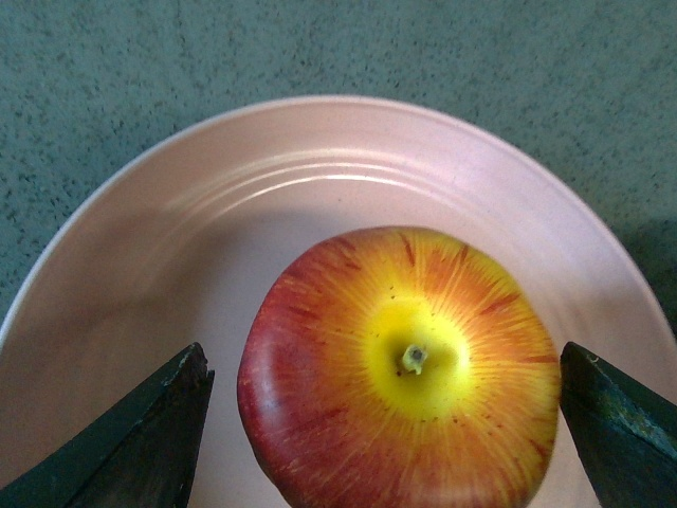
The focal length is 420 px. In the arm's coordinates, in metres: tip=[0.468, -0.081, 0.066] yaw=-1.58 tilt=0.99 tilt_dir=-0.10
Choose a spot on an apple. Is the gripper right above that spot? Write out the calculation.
Apple: at (398, 369)
Spot straight below the gripper: (375, 348)
Gap right in the picture ~ -0.001 m
Gap up in the picture ~ -0.009 m
Picture right, in the arm's axes = (cos(yaw), sin(yaw)) = (cos(-1.58), sin(-1.58)) = (-0.009, -1.000)
Picture up, in the arm's axes = (-sin(yaw), cos(yaw)) = (1.000, -0.009)
Move = gap right * picture right + gap up * picture up = -0.001 * (-0.009, -1.000) + (-0.009) * (1.000, -0.009) = (-0.009, 0.001) m
New position = tip + move = (0.468, -0.081) + (-0.009, 0.001) = (0.459, -0.080) m
Distance to move = sqrt((-0.009)**2 + 0.001**2) = 0.009 m
Lined up (within 0.02 m)? 0.009 < 0.02, so yes
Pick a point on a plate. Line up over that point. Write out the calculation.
Plate: at (159, 233)
Spot straight below the gripper: (375, 348)
Gap right in the picture ~ -0.063 m
Gap up in the picture ~ 0.041 m
Picture right, in the arm's axes = (cos(yaw), sin(yaw)) = (cos(-1.58), sin(-1.58)) = (-0.009, -1.000)
Picture up, in the arm's axes = (-sin(yaw), cos(yaw)) = (1.000, -0.009)
Move = gap right * picture right + gap up * picture up = -0.063 * (-0.009, -1.000) + 0.041 * (1.000, -0.009) = (0.042, 0.063) m
New position = tip + move = (0.468, -0.081) + (0.042, 0.063) = (0.510, -0.018) m
Distance to move = sqrt(0.042**2 + 0.063**2) = 0.076 m
Already lined up (within 0.02 m)? 0.076 >= 0.02, so no
